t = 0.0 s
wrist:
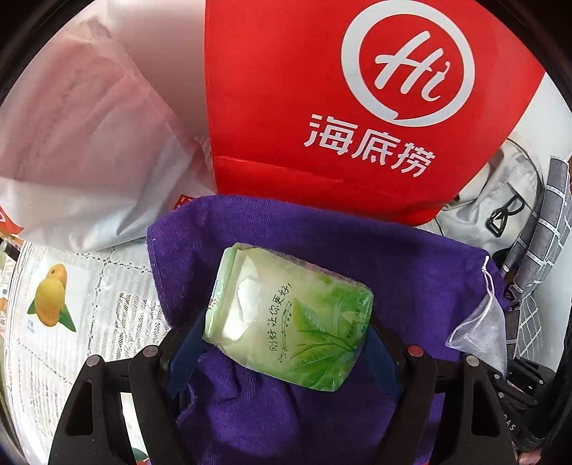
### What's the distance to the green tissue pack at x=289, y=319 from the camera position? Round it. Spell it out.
four inches

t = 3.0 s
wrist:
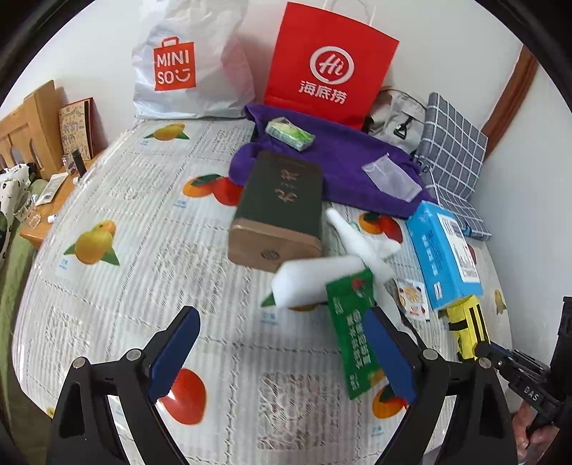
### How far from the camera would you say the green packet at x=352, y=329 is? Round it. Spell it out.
seven inches

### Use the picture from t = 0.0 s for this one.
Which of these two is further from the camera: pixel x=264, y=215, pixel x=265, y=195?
pixel x=265, y=195

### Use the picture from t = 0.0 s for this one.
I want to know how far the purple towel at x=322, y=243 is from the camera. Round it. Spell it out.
seven inches

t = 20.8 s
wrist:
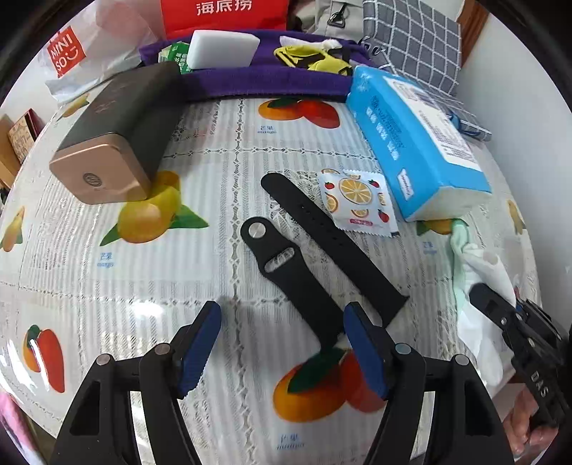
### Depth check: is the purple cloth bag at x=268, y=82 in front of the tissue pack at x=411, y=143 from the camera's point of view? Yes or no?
no

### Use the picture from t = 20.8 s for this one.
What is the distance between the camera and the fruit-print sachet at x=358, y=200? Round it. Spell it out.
six inches

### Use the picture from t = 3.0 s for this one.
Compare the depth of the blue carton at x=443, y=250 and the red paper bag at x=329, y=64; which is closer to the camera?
the blue carton

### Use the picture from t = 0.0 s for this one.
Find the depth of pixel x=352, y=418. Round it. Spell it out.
five inches

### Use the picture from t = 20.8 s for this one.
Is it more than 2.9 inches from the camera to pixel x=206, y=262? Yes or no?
yes

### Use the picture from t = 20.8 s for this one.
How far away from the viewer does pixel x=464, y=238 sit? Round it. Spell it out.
six inches

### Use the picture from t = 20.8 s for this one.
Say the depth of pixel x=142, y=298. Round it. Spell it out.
five inches

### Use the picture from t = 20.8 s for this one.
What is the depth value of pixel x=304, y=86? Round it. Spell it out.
seven inches

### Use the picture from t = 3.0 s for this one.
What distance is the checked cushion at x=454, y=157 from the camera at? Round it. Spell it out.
fifteen inches

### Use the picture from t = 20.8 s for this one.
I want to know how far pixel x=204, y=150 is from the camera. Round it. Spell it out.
six inches

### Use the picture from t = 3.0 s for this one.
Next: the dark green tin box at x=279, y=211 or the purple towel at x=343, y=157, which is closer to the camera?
the dark green tin box

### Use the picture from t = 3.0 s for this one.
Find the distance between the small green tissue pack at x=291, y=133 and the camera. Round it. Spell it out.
thirteen inches

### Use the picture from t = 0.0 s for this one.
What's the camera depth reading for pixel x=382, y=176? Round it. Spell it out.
six inches

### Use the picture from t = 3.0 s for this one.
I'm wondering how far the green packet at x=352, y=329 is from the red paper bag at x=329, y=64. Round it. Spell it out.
seventeen inches

